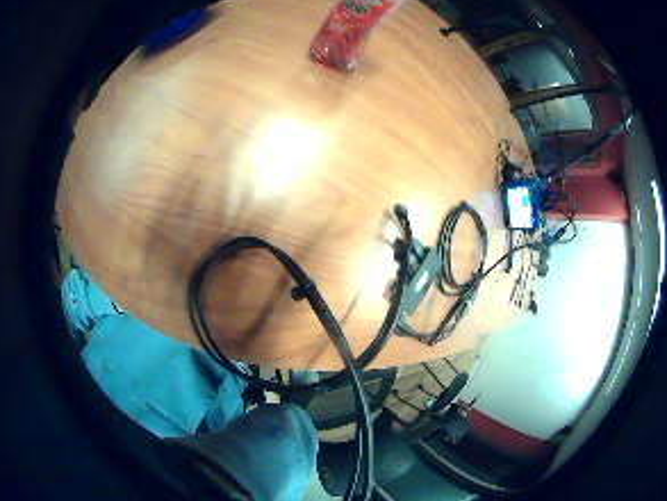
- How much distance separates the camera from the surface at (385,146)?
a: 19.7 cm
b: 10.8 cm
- a
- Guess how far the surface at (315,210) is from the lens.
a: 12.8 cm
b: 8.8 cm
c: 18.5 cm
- c
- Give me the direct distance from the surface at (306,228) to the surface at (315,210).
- 2.2 cm.
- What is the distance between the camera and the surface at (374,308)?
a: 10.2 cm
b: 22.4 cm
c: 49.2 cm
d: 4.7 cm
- b
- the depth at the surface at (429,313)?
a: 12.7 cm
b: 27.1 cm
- b
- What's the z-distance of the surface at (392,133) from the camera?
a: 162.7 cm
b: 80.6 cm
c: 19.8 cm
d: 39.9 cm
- c
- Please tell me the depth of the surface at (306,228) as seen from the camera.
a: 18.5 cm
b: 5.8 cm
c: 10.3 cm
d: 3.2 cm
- a
